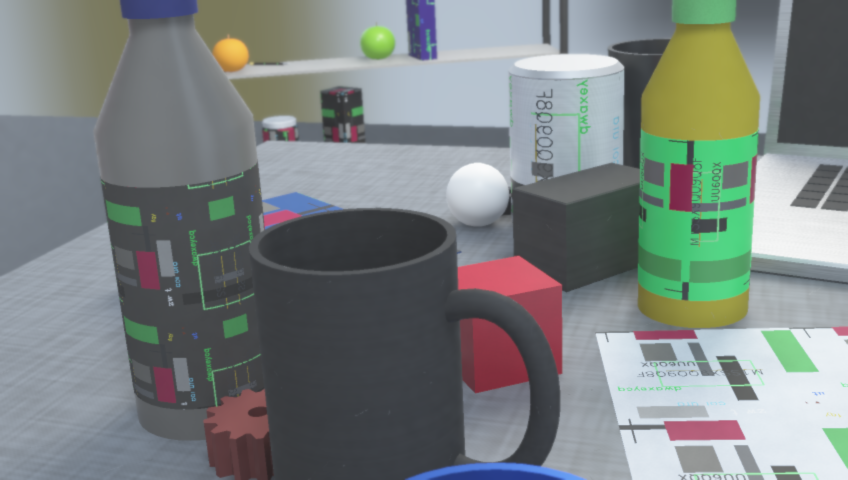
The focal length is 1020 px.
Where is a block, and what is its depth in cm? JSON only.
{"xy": [579, 224], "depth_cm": 56.7}
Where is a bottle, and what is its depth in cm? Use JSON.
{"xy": [180, 219], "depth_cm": 40.4}
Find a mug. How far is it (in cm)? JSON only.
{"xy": [378, 347], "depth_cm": 31.8}
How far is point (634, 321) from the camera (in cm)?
53.2
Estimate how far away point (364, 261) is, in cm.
37.8
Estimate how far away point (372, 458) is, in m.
0.33
